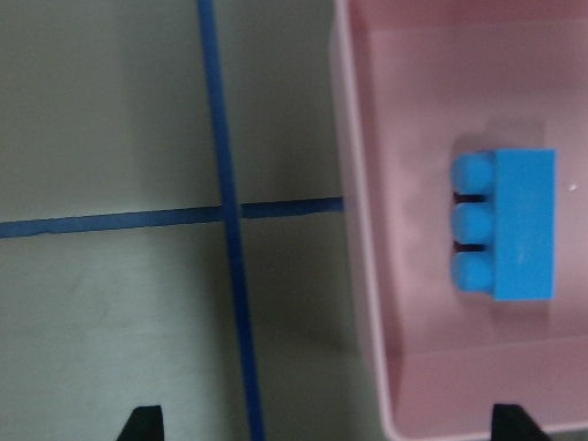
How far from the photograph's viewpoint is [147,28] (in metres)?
0.341

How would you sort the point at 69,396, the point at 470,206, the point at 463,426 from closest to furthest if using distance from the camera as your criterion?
the point at 463,426, the point at 470,206, the point at 69,396

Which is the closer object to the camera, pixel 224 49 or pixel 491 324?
pixel 224 49

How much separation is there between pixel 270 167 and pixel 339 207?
5.3cm

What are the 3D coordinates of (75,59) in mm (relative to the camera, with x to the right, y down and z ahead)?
(-139, -103, 339)

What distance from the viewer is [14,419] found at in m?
0.357

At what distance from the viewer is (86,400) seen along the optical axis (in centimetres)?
35.9

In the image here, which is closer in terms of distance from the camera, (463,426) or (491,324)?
(463,426)

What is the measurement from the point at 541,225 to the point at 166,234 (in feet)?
0.775

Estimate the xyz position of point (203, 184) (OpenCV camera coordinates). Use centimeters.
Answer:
(-5.9, -2.4, 35.2)

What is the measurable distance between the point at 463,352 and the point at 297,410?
0.121m

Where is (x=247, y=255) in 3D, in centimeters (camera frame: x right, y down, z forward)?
(-3.1, 2.4, 35.8)

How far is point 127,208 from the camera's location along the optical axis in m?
0.350

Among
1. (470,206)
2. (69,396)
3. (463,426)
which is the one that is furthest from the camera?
(69,396)

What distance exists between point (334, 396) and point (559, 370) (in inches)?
5.72

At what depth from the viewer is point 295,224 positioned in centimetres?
35.9

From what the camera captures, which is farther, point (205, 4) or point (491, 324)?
point (491, 324)

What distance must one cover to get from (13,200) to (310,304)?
0.206m

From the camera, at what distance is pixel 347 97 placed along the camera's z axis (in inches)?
11.96

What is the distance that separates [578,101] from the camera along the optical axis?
36.4cm

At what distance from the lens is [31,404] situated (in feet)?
1.171

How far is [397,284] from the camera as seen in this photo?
0.365 m

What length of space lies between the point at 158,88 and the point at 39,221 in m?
0.116
